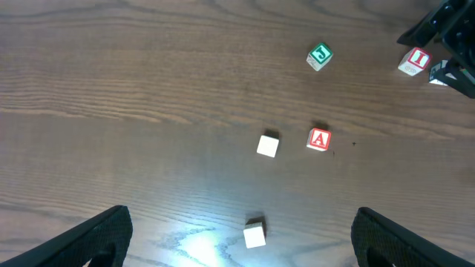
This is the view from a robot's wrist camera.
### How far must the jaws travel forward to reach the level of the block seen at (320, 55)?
0.355 meters

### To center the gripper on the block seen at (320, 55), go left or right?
right

